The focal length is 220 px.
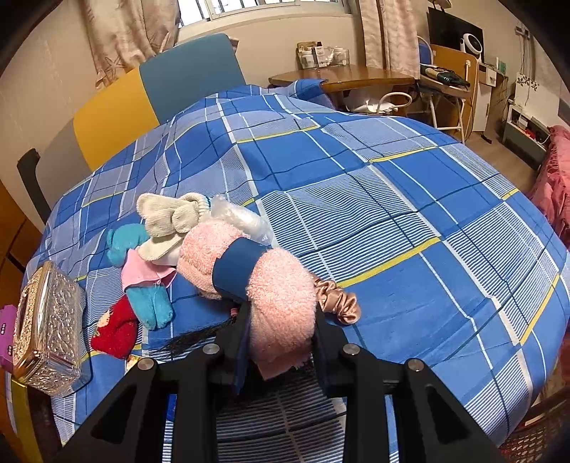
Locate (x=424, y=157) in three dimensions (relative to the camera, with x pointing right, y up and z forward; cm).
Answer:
(24.1, 15.2, 28.3)

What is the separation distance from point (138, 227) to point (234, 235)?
0.609 ft

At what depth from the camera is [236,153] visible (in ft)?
1.174

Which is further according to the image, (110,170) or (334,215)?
(110,170)

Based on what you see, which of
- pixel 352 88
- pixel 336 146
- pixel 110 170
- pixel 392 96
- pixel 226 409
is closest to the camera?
pixel 226 409

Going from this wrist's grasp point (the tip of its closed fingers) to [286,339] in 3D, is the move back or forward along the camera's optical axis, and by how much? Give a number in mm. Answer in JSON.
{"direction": "back", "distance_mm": 36}

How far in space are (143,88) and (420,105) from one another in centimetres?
162.1

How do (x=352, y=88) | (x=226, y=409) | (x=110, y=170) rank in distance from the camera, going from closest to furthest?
1. (x=226, y=409)
2. (x=110, y=170)
3. (x=352, y=88)

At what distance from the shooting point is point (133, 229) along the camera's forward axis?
9.22 inches

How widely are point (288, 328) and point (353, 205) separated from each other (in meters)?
0.198

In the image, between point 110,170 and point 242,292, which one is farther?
point 110,170

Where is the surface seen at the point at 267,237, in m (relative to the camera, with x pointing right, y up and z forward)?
(-0.013, 0.012, 0.240)

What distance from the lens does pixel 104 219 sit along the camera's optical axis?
43.6cm

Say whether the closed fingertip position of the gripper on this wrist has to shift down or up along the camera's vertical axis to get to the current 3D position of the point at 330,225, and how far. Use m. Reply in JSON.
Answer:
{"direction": "up", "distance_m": 0.063}

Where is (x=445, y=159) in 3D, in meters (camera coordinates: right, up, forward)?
(0.282, 0.152, 0.272)

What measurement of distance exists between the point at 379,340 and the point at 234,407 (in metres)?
0.130

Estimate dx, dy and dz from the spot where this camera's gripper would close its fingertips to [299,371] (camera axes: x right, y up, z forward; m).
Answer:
(0.014, -0.060, 0.023)

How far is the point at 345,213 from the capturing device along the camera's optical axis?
0.245 m

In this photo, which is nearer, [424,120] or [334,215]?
[334,215]

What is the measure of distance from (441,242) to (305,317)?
0.196 meters

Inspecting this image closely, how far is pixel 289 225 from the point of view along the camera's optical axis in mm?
253

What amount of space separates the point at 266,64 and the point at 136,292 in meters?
1.235

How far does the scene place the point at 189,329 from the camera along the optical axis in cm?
19.7

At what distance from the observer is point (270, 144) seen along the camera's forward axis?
358 millimetres

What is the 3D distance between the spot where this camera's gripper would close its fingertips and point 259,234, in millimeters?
107

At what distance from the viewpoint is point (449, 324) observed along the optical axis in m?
0.140

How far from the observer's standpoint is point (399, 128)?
351mm
